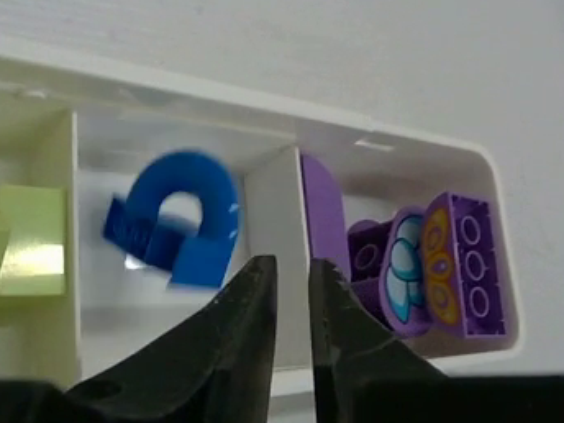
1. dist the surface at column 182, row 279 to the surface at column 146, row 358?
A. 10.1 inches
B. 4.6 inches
B. 4.6 inches
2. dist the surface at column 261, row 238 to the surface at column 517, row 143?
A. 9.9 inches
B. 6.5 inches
A. 9.9 inches
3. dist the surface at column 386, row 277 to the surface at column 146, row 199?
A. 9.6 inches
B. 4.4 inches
B. 4.4 inches
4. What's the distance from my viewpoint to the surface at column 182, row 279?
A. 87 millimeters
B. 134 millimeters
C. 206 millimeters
C. 206 millimeters
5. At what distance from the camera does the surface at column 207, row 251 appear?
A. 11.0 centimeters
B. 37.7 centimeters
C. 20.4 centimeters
C. 20.4 centimeters
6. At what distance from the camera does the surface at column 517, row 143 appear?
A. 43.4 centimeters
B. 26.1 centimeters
A. 43.4 centimeters
